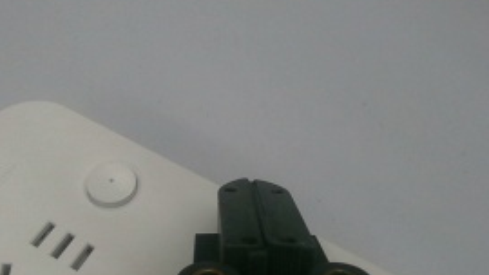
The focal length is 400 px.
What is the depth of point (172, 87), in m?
0.179
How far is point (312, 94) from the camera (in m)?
0.187
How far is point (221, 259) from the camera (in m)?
0.071
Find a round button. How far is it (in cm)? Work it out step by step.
Pixel: (111, 180)
Edge pixels: (86, 185), (136, 185)
Size in the image = 136 - 86 = 50 px
Actual size: about 1.4 cm
Depth = focal length * actual size / size in the image = 400 * 1.4 / 50 = 11.2 cm
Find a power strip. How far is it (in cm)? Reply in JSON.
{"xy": [35, 239], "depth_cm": 10.3}
